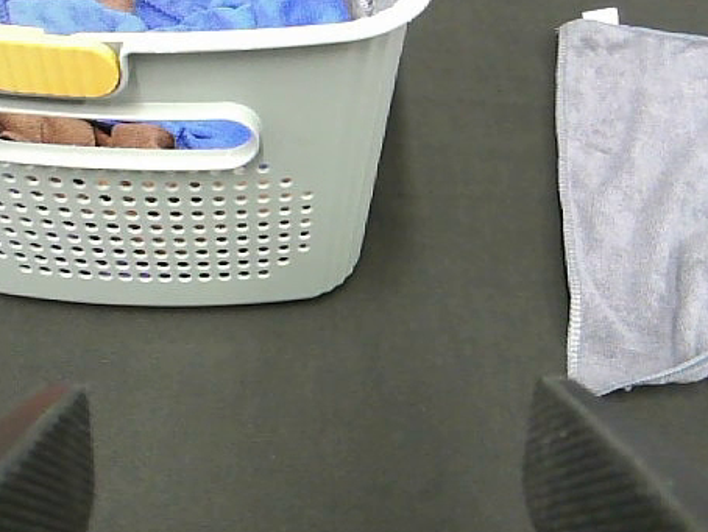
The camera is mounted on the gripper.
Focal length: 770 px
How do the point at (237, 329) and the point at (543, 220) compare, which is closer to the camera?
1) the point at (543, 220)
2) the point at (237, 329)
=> 2)
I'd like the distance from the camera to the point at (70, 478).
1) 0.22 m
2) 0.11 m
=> 2)
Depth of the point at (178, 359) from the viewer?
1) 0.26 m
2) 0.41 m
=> 2)
